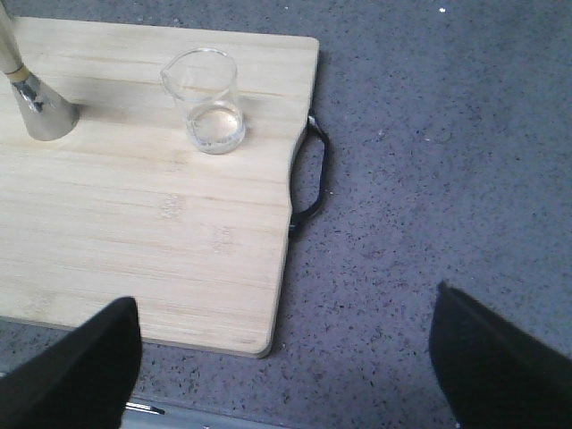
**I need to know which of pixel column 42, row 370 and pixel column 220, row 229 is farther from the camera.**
pixel column 220, row 229

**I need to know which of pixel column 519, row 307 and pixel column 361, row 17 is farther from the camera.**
pixel column 361, row 17

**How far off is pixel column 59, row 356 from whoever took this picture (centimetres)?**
8

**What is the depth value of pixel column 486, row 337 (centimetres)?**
9

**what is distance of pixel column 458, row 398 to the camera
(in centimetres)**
10

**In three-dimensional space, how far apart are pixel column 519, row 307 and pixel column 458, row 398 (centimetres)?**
21

